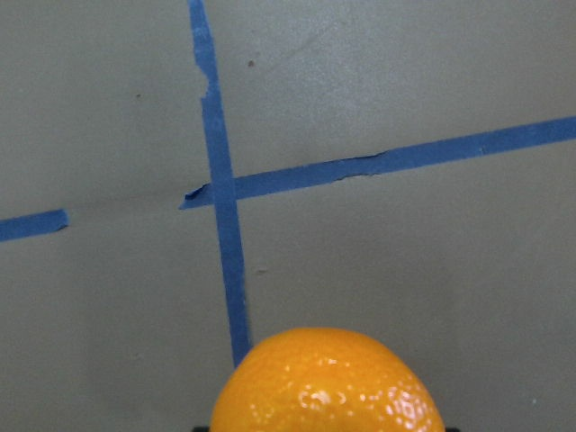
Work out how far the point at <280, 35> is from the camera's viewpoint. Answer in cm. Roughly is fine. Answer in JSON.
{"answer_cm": 20}

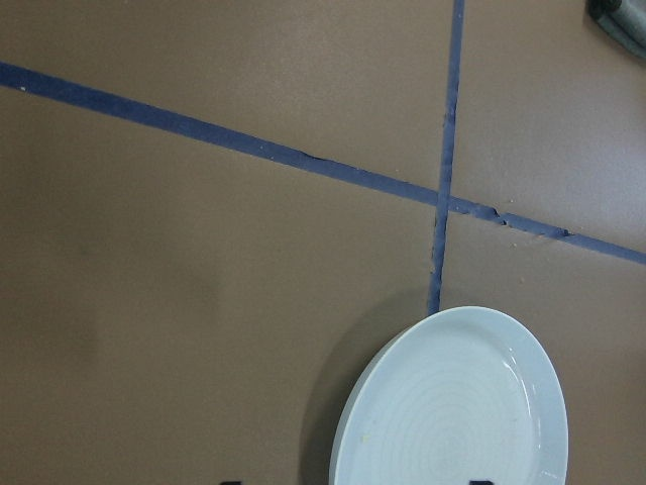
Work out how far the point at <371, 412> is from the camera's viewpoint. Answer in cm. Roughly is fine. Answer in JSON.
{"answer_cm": 27}

